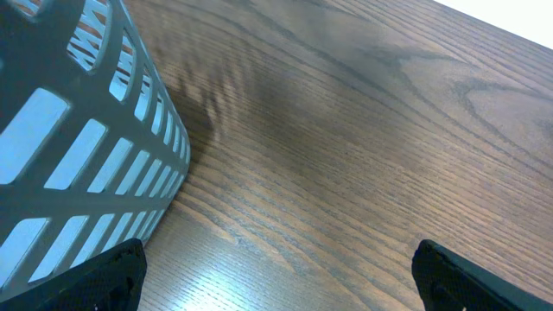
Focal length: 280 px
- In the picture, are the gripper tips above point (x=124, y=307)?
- Yes.
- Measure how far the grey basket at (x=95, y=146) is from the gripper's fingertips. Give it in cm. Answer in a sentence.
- It measures 7.4 cm.
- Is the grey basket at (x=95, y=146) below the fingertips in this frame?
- No.
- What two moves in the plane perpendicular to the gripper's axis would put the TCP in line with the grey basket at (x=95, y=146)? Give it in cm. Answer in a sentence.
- It's 6.4 cm to the left and 3.2 cm up.
